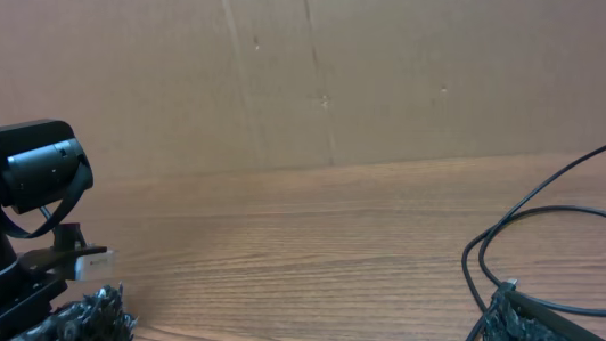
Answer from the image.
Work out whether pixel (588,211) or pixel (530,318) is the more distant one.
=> pixel (588,211)
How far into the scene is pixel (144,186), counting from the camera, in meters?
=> 0.758
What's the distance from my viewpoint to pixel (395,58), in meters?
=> 0.565
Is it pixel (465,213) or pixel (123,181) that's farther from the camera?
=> pixel (123,181)
